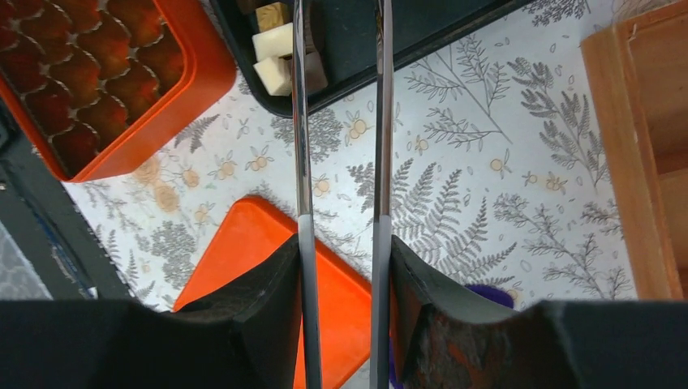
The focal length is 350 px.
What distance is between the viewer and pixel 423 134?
0.271 metres

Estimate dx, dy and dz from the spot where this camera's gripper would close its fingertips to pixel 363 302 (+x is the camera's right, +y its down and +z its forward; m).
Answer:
(0.015, 0.073, 0.158)

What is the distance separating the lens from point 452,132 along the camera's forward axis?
26.5 centimetres

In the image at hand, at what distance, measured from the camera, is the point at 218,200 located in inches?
13.25

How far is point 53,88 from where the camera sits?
31.3 cm

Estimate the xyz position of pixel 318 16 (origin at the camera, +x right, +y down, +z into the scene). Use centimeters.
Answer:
(-2.2, -13.8, 26.5)

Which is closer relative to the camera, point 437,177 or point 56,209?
point 437,177

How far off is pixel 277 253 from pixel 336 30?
0.212 meters

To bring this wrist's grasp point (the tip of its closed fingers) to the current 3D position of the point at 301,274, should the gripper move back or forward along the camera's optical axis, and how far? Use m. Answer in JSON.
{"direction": "back", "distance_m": 0.029}

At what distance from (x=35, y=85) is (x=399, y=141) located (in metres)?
0.328

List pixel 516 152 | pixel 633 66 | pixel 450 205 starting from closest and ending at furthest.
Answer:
pixel 633 66, pixel 516 152, pixel 450 205

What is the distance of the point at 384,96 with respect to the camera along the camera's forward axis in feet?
0.424

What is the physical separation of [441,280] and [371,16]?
230 millimetres

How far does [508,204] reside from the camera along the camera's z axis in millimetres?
265

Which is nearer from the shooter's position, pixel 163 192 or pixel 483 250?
pixel 483 250

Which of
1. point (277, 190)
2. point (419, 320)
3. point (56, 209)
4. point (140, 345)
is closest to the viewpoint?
point (140, 345)

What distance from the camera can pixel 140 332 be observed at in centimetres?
3.6

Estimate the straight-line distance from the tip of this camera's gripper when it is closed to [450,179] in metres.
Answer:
0.151

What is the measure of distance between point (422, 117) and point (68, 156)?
0.318 metres

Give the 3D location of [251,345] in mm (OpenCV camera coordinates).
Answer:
(-17, 26, 63)

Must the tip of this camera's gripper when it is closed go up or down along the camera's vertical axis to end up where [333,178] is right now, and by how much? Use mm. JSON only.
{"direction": "up", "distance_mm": 35}

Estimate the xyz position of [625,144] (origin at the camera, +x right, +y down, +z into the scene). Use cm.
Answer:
(16.5, -3.2, 20.7)

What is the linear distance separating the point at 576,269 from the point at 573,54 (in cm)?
15.4

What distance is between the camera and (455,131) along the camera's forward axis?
0.264 m

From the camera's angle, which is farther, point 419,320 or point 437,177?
point 437,177

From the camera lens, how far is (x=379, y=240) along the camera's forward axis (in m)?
0.117

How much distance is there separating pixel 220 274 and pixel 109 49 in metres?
0.222
